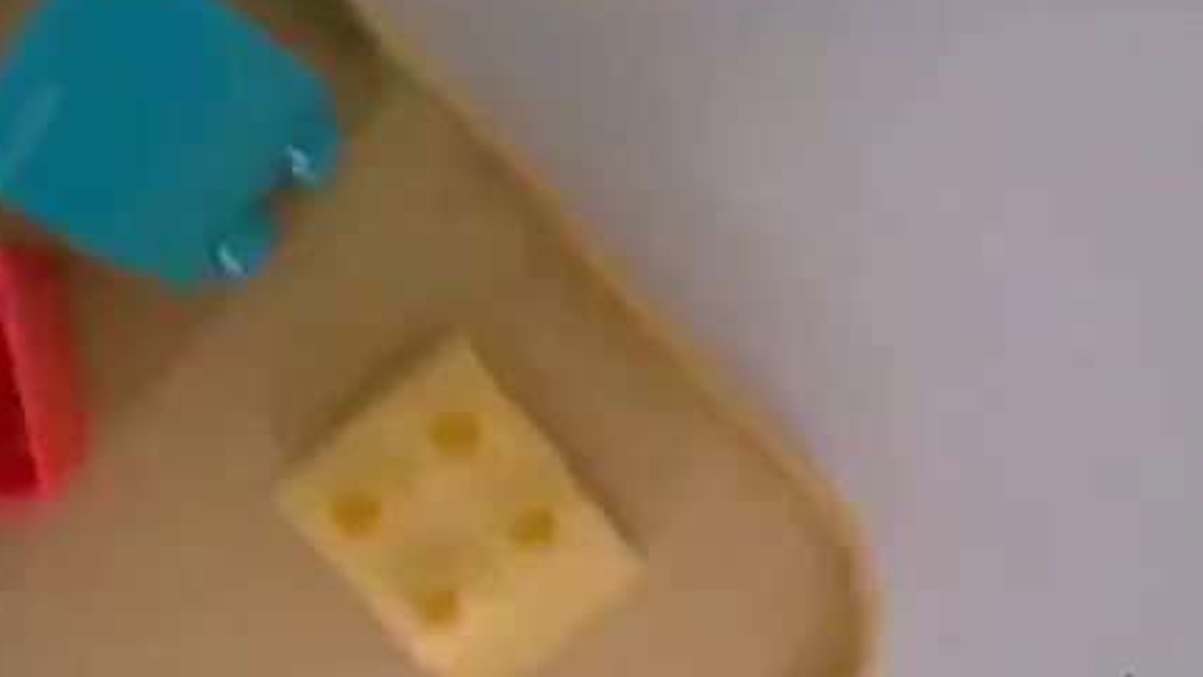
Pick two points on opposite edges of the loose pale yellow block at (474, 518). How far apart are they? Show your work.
Actual size ≈ 3.3 cm
Edge pixels: (367, 607), (556, 451)
Size in pixels = √((556 − 367)² + (607 − 451)²) = 245 px
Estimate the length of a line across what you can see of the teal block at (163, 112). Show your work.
Actual size ≈ 3.3 cm
Edge pixels: (75, 245), (232, 9)
Size in pixels = √((232 − 75)² + (245 − 9)²) = 283 px
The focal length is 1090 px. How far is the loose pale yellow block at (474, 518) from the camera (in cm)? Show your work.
Depth = focal length × actual size / size in pixels = 1090 × 3.3 / 245 = 14.7 cm
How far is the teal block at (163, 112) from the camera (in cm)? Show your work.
Depth = focal length × actual size / size in pixels = 1090 × 3.3 / 283 = 12.7 cm
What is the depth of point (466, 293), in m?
0.16
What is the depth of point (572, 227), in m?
0.16
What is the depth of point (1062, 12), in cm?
17.0
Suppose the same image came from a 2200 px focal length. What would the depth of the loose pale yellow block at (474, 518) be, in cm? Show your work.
Depth = focal length × actual size / size in pixels = 2200 × 3.3 / 245 = 29.6 cm
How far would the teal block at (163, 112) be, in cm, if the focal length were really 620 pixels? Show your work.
Depth = focal length × actual size / size in pixels = 620 × 3.3 / 283 = 7.2 cm
